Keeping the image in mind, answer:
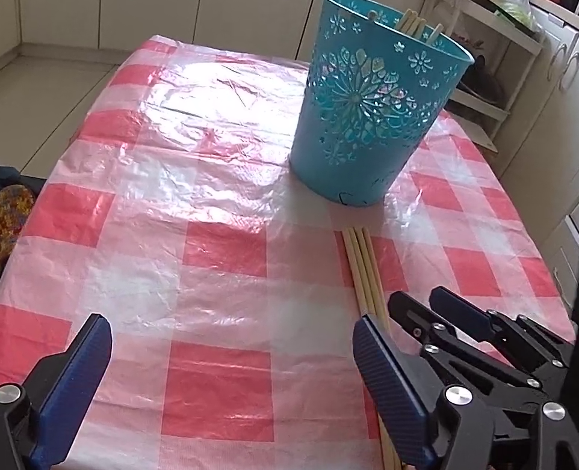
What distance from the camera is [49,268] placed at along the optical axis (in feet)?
0.624

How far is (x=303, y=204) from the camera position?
1.017 feet

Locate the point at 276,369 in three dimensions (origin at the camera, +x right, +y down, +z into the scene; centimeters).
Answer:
(-0.6, 7.6, 20.2)

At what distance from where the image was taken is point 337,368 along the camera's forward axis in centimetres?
21.4

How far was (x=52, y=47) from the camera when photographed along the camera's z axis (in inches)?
43.54

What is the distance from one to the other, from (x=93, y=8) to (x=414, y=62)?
1.318 meters

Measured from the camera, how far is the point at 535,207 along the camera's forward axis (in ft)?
3.173

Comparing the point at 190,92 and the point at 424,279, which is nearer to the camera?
the point at 424,279

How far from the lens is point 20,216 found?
51.2 cm

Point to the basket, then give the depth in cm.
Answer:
[370, 113], 25.5 cm

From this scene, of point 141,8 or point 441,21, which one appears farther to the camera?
point 141,8

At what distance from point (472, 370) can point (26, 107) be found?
4.256ft

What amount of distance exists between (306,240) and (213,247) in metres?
0.072

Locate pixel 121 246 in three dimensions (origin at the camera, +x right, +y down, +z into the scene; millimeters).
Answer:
(-108, 8, 221)

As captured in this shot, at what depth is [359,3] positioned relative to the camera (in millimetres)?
288

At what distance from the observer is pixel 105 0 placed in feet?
3.286

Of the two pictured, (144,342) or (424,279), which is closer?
(144,342)

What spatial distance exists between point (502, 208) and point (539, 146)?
0.801m
